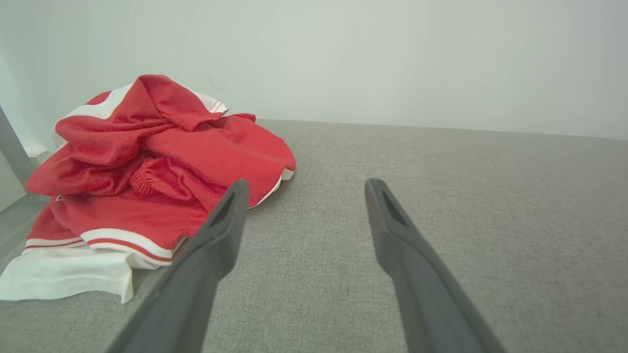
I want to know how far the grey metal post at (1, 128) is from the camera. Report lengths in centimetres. approximately 68 centimetres
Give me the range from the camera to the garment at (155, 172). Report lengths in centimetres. approximately 26 centimetres
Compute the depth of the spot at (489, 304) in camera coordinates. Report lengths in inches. approximately 8 inches
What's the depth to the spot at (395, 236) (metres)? approximately 0.08 metres
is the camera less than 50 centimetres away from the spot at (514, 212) yes
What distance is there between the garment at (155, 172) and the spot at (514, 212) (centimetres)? approximately 35 centimetres
